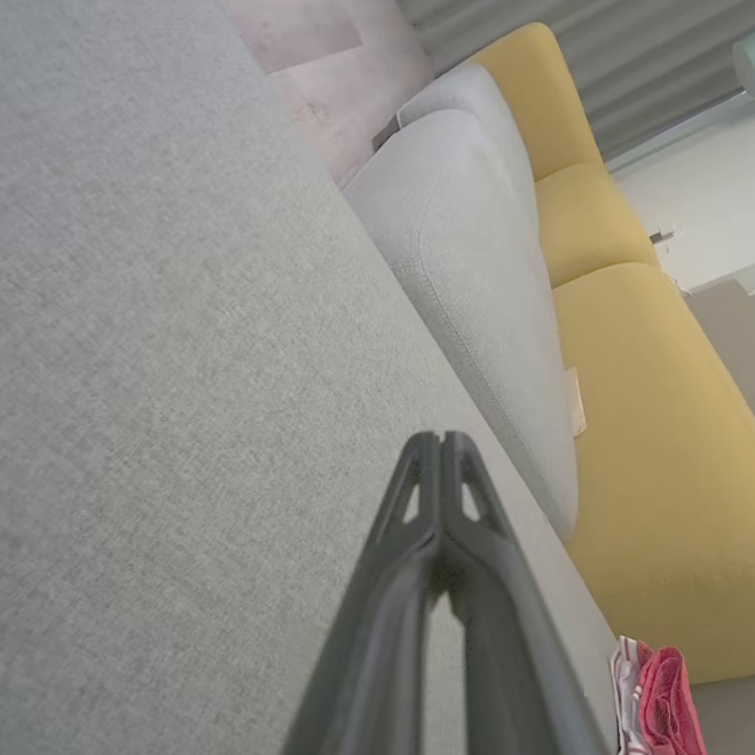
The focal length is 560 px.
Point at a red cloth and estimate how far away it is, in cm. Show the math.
Position in the image: (663, 712)
Opposite edges: (642, 730), (696, 716)
Apparent size = √((696 − 642)² + (730 − 716)²) = 56 px
True size ≈ 5.0 cm
Distance from the camera = focal length × true size / apparent size = 560 × 5.0 / 56 = 50.0 cm
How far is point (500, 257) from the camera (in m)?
0.91
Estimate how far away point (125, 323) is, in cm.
18.0
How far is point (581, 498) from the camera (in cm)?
101.2
